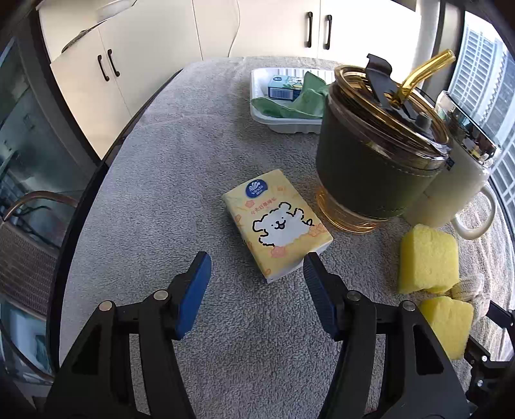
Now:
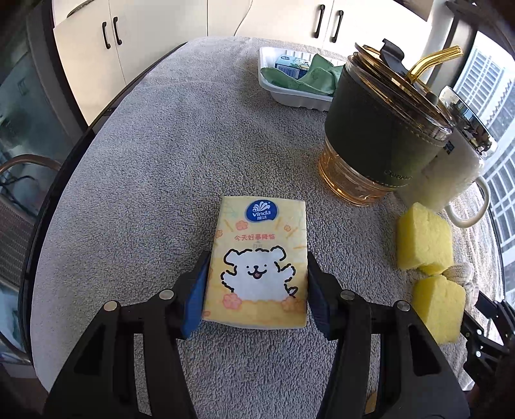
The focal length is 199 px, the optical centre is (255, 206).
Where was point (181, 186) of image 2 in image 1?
[185, 233]
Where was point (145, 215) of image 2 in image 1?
[155, 262]
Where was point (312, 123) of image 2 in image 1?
[309, 149]
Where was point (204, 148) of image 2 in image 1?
[204, 191]
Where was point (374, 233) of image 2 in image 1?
[374, 261]
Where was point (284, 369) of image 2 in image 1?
[285, 392]
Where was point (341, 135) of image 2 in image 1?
[329, 175]
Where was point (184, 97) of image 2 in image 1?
[182, 136]
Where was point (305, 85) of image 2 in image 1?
[297, 112]
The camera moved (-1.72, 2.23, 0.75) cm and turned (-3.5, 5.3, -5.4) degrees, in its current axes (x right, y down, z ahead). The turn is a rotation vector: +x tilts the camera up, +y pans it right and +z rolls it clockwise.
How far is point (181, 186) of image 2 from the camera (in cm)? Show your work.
Match in image 1: (185, 233)
Lens distortion: small
Without the rotation = (185, 233) rotated by (3.5, -5.3, 5.4) degrees = (162, 214)
Shift in y = 214 - 186 = 28 px
Pixels from centre = 214 - 206 = 8 px
Depth = (focal length * move down - pixels from centre * move ahead) / shift = (199 * 2.23 - 8 * 0.75) / 28 = (443.77 - 6) / 28 = 437.77 / 28 = 15.6 cm
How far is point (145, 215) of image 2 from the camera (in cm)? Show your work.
Match in image 1: (155, 262)
Lens distortion: too large to triangulate
Depth ~ 13.3 cm
